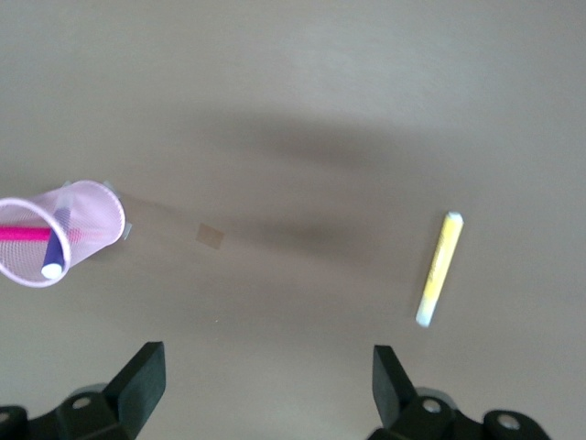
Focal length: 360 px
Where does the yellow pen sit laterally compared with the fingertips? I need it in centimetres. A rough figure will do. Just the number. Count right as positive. 17
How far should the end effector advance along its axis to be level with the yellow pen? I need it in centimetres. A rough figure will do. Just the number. 22
